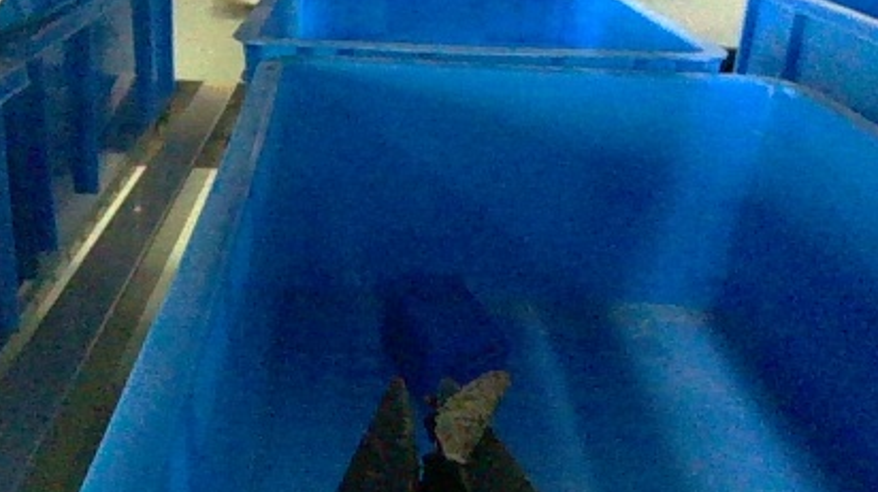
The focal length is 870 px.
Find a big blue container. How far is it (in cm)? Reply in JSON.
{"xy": [442, 13], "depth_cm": 95.5}
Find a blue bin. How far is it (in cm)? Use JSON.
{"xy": [753, 305], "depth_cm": 52.7}
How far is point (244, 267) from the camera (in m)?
0.318
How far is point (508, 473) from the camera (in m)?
0.081
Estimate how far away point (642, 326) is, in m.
0.547
